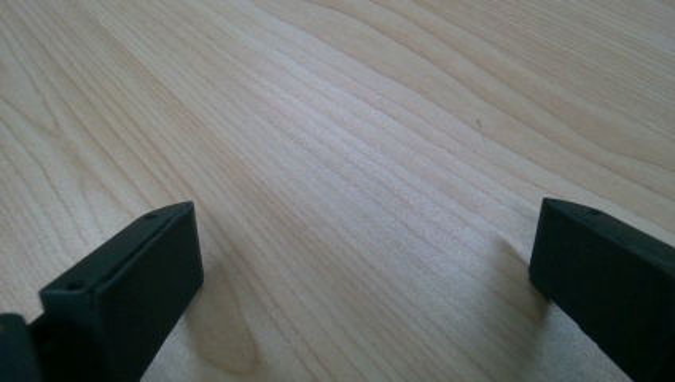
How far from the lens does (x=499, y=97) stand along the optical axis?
0.126 m

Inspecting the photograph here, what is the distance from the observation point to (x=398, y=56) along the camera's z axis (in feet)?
0.443

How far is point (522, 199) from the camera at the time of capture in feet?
0.351

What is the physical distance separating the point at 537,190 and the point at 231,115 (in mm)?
105

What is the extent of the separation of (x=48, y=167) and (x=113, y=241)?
0.231 feet

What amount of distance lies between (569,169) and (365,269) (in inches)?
2.95

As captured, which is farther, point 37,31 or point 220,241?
point 37,31

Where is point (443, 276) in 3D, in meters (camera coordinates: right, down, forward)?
(0.030, 0.024, 0.097)

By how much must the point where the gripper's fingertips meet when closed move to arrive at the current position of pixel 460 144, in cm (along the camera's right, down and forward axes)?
(3.3, -2.2, 0.4)

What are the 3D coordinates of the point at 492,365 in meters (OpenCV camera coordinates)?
(0.039, 0.044, 0.086)

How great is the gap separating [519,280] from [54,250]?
0.133 m

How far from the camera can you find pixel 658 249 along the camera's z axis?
59 millimetres

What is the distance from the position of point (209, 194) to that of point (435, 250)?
0.232ft

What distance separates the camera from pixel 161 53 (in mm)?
136

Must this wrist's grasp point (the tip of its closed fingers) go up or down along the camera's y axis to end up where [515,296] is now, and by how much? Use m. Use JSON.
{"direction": "down", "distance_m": 0.022}

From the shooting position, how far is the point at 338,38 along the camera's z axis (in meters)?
0.139

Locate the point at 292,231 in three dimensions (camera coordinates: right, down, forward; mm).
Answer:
(-13, 12, 103)

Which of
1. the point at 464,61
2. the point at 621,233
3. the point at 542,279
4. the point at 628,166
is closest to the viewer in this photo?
the point at 621,233

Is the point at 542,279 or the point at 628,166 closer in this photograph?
the point at 542,279

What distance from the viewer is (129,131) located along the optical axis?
11.9 centimetres

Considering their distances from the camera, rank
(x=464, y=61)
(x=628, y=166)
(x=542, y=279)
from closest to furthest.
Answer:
(x=542, y=279) → (x=628, y=166) → (x=464, y=61)

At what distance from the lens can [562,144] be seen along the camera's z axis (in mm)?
116

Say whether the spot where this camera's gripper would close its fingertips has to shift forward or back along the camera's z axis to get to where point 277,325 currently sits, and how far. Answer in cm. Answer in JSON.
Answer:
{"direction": "back", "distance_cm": 2.2}

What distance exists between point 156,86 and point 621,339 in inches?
5.91

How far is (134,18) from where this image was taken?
145 mm

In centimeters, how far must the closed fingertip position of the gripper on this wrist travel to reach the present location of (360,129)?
2.8

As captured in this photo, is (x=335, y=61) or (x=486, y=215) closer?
(x=486, y=215)
